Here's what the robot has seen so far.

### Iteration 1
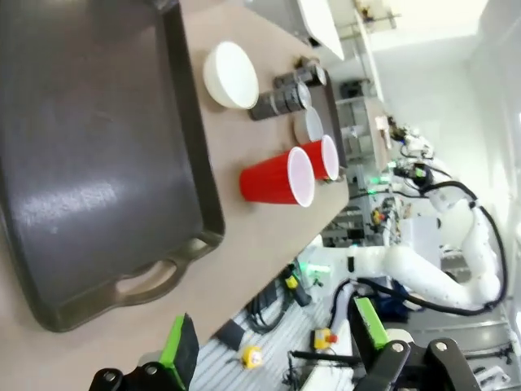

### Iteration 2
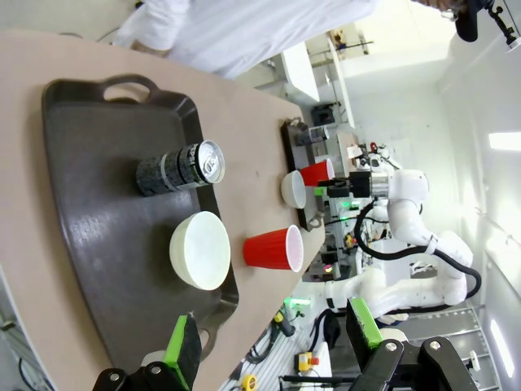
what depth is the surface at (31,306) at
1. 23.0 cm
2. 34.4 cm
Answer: 1. 23.0 cm
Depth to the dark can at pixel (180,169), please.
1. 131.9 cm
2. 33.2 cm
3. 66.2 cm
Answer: 2. 33.2 cm
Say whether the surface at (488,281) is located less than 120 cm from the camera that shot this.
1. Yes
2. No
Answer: 2. No
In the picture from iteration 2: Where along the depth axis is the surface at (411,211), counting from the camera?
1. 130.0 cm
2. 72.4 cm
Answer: 2. 72.4 cm
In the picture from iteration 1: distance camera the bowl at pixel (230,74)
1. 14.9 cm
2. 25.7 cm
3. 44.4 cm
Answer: 3. 44.4 cm
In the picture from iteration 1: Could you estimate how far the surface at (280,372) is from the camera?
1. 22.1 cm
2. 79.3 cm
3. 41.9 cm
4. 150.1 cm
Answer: 2. 79.3 cm
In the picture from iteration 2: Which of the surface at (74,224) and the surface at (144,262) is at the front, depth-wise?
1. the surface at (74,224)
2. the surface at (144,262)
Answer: 1. the surface at (74,224)
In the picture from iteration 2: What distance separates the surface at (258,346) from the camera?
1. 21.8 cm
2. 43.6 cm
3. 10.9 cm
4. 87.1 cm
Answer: 4. 87.1 cm
